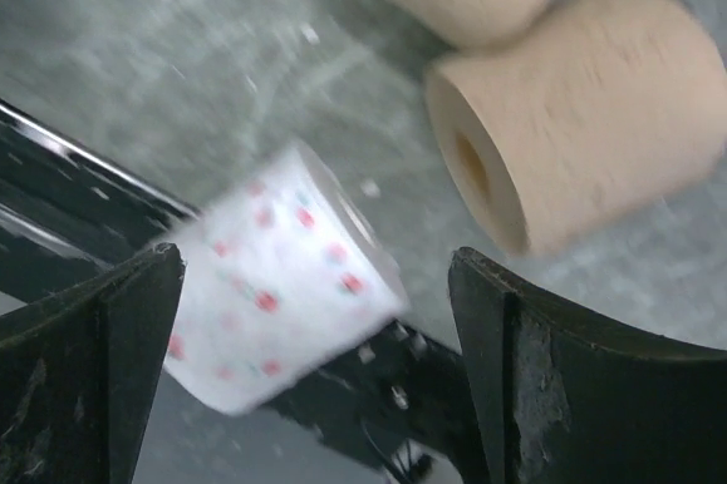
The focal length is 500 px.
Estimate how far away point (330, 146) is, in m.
0.320
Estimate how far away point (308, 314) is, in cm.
24.3
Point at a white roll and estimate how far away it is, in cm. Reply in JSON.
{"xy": [290, 282], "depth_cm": 23.8}
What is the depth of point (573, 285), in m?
0.369
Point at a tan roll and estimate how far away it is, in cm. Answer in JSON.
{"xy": [566, 129], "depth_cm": 21.9}
